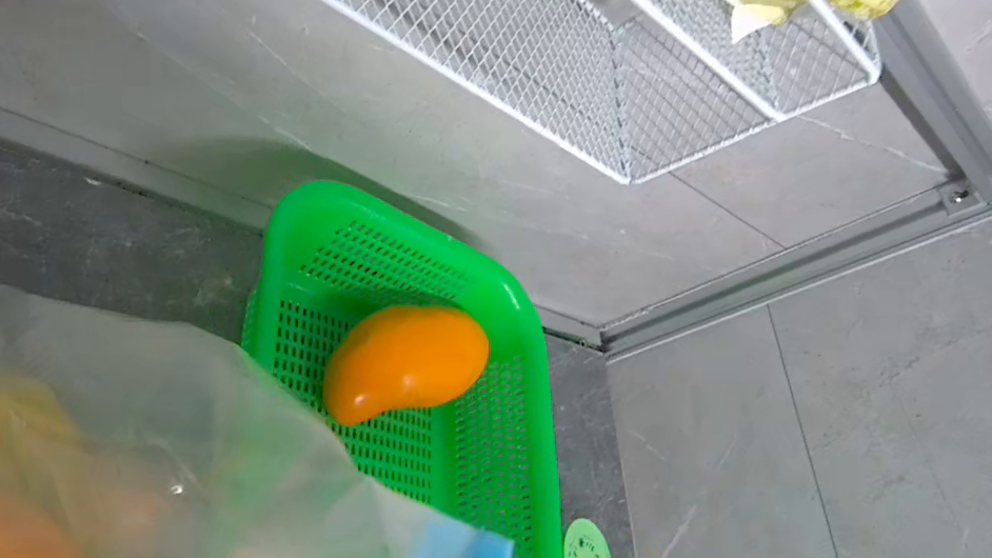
Q: is the orange mango at (413, 351) over 120 mm wide
Reply YES or NO.
A: NO.
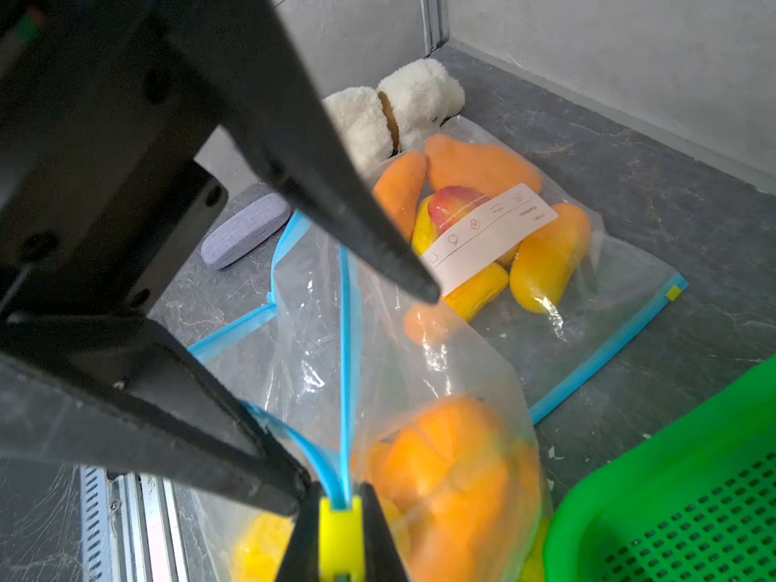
Q: is the mango at (555, 248) over 110 mm wide
Reply YES or NO.
A: NO.
